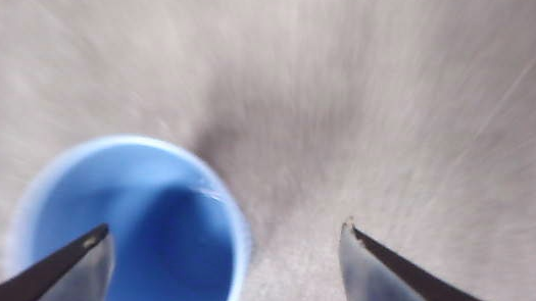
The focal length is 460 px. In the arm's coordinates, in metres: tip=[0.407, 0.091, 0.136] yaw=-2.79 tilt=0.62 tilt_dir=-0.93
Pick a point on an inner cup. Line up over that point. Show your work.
Inner cup: pixel (174, 219)
Where the gripper would land: (269, 243)
Offset right in the image ≈ -0.053 m
Offset up in the image ≈ 0.012 m
Image right, in the arm's axes = (cos(yaw), sin(yaw)) = (cos(-2.79), sin(-2.79)) = (-0.939, -0.344)
Image up, in the arm's axes = (-sin(yaw), cos(yaw)) = (0.344, -0.939)
Move = offset right * image right + offset up * image up = -0.053 * (-0.939, -0.344) + 0.012 * (0.344, -0.939) = (0.054, 0.007) m
Goal = tip + move = (0.407, 0.091) + (0.054, 0.007) = (0.461, 0.098) m
Distance to move = sqrt(0.054^2 + 0.007^2) = 0.054 m
Lined up before moving (within 0.02 m)? 0.054 >= 0.02, so no
